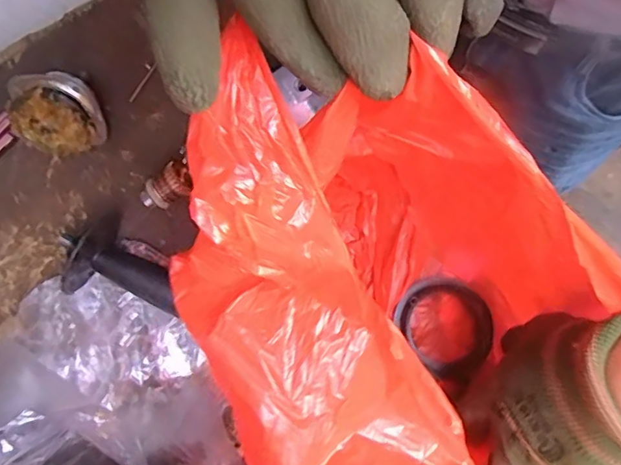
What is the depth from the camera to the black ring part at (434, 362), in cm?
41.3
